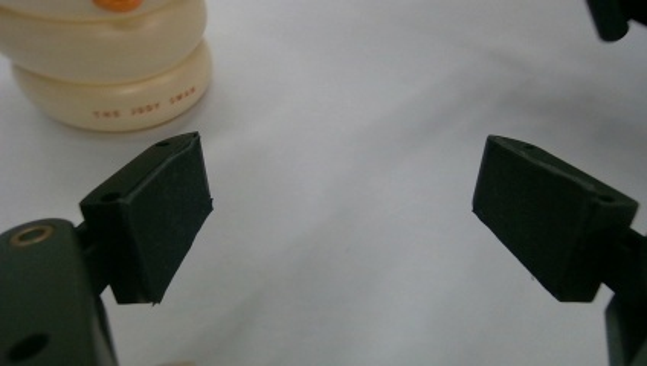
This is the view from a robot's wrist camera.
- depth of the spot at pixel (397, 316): 6 inches.
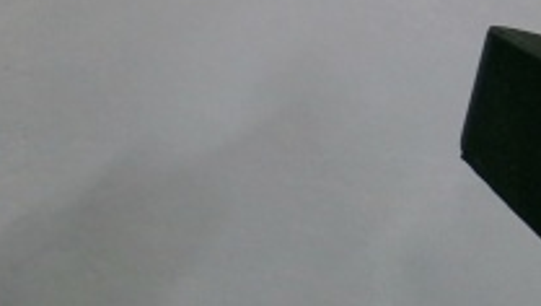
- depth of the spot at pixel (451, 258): 6 inches.
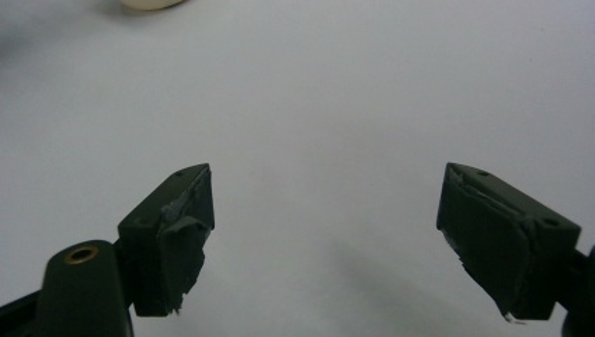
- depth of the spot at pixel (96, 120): 9 inches.
